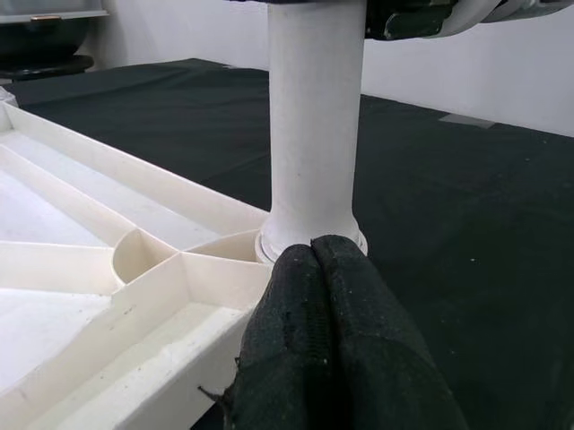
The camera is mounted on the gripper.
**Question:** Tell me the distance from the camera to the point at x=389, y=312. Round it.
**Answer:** 0.06 meters

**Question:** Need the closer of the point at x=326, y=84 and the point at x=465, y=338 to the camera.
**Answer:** the point at x=326, y=84

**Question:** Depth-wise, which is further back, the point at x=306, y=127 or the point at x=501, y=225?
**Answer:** the point at x=501, y=225

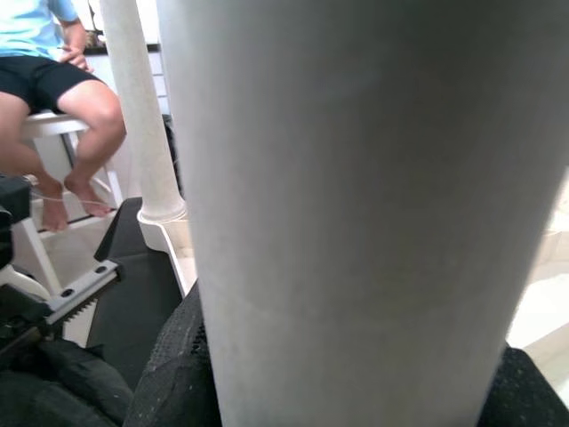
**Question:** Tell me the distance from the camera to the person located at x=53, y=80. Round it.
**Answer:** 0.98 meters

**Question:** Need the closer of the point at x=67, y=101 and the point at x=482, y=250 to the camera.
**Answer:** the point at x=482, y=250

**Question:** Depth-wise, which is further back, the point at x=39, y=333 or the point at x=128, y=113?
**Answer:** the point at x=128, y=113

